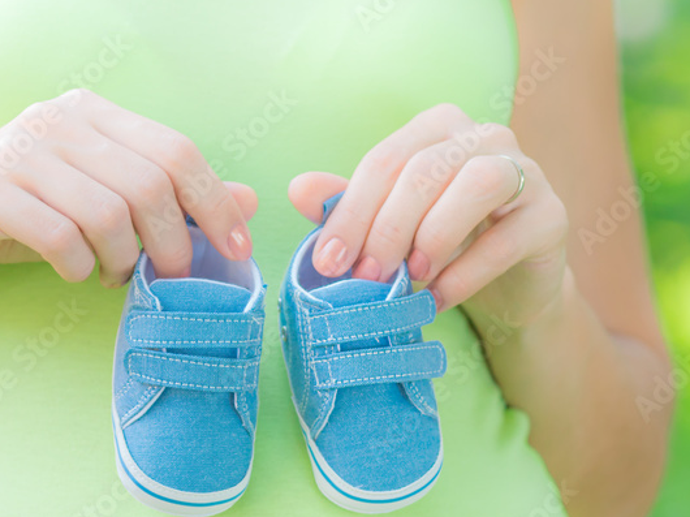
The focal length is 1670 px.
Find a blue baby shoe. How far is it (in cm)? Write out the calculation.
Pixel: (362, 382)
Opposite edges: (326, 202), (393, 509)
Size in the image = √((393 - 326)² + (509 - 202)²) = 314 px
True size ≈ 11.0 cm
Depth = focal length × true size / size in the image = 1670 × 11.0 / 314 = 58.5 cm
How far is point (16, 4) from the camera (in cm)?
58.7
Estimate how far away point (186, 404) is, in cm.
56.7
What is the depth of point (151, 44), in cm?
60.5
